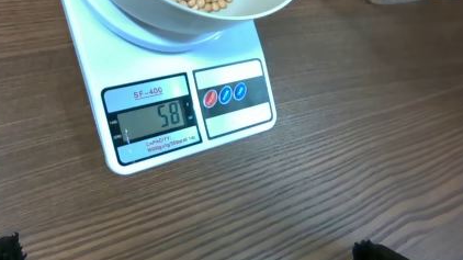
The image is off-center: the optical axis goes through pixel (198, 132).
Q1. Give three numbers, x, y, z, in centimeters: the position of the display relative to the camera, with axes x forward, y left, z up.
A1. [26.1, 2.9, 1.0]

